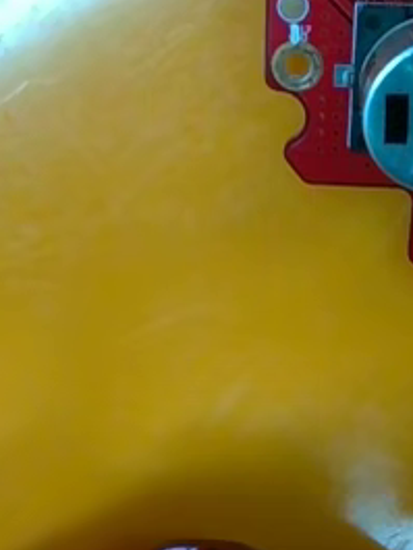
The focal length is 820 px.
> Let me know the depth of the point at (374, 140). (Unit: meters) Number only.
0.08
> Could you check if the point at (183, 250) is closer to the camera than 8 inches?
Yes
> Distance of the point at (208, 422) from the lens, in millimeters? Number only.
118
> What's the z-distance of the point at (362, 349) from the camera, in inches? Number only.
4
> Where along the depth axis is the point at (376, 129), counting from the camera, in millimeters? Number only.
79
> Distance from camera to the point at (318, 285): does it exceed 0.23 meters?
No
